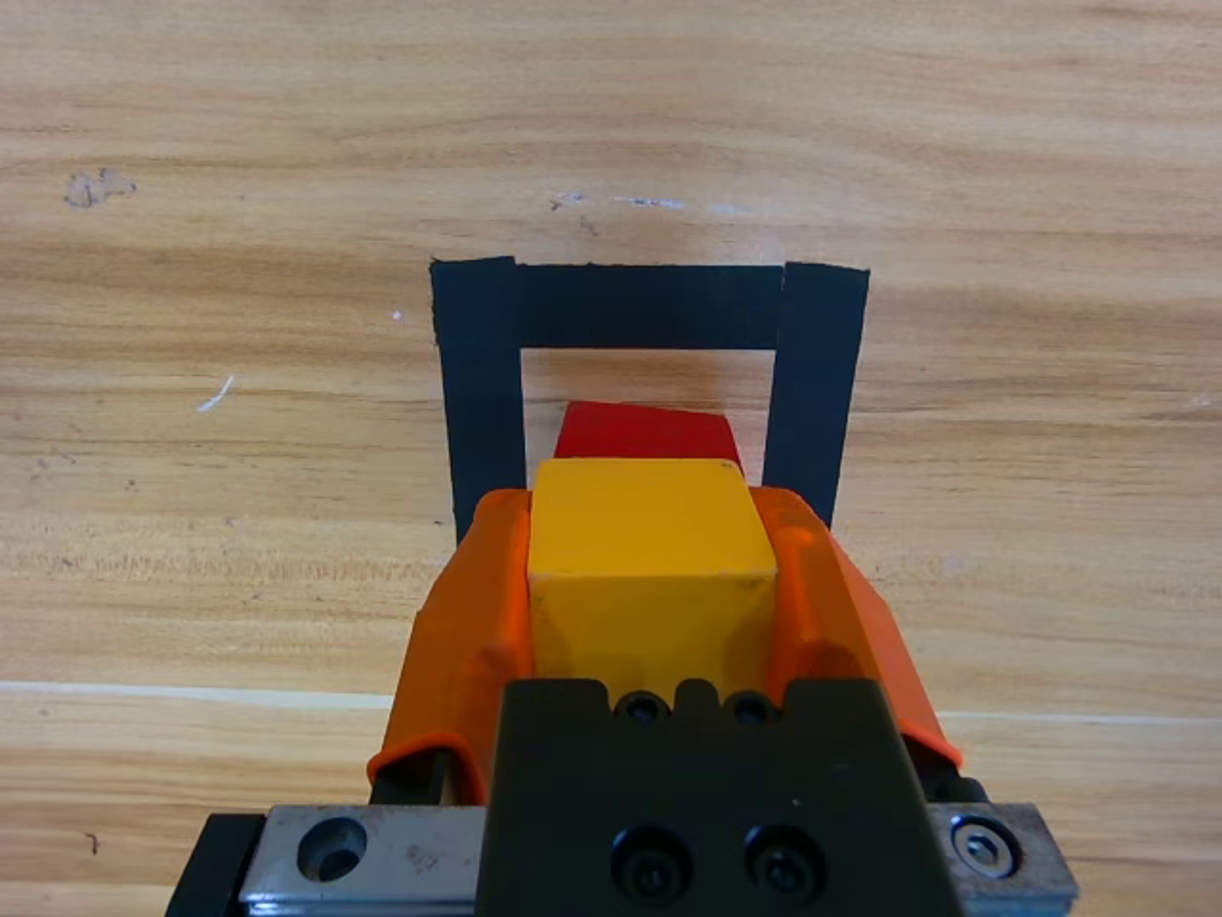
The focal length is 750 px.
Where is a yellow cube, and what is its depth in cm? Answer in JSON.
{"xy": [652, 568], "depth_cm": 11.7}
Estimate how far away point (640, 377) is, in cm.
18.6
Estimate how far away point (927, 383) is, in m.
0.18
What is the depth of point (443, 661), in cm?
9.9
